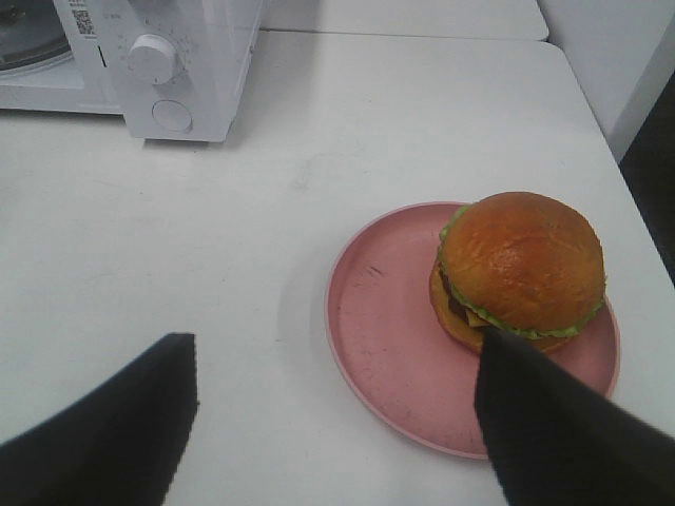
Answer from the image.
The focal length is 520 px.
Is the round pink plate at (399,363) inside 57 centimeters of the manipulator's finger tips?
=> yes
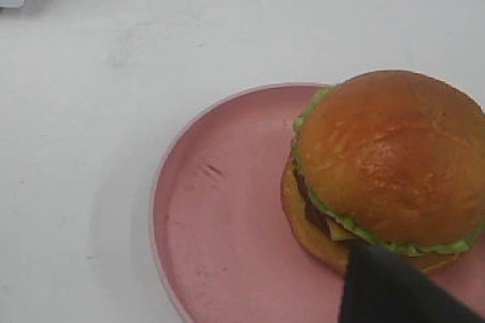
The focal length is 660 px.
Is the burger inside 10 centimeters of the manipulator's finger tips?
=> no
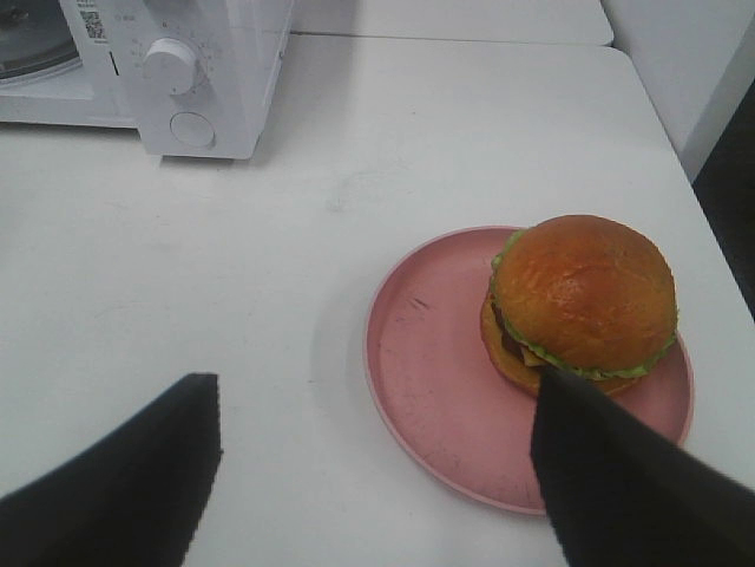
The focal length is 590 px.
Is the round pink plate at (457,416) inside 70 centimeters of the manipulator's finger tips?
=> yes
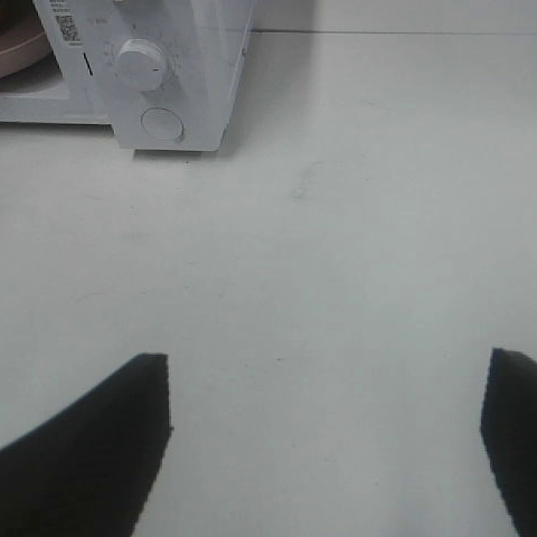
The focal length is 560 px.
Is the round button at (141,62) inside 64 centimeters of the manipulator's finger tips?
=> yes
